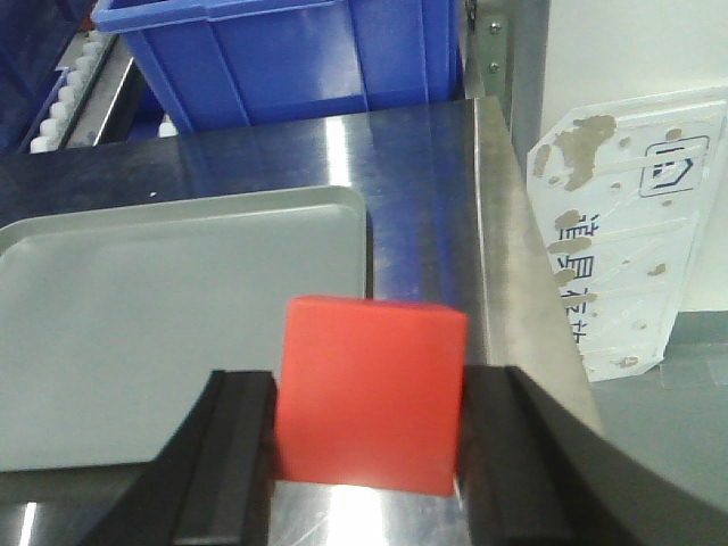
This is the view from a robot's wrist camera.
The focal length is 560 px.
I want to know how far the grey tray located at (172, 330) is from the camera.
Approx. 41.9 centimetres.

In terms of distance from the camera, by what margin does the point at (345, 89) exceed the point at (411, 530)?
Approx. 29.4 centimetres.

How far is the red block located at (370, 391) from where the picture was taken?
Approx. 10.0 centimetres.

How big is the depth gap between the point at (706, 349) and the white panel located at (631, 228)?
Approx. 29.2 centimetres.

How far into the scene is the point at (413, 510), counting from the camera?
Approx. 29.5 centimetres.

Hey, which is nearer the camera, the point at (284, 82) or the point at (33, 507)?
The point at (33, 507).

What's the camera's distance to the point at (389, 297)?
Approx. 40.2 centimetres.

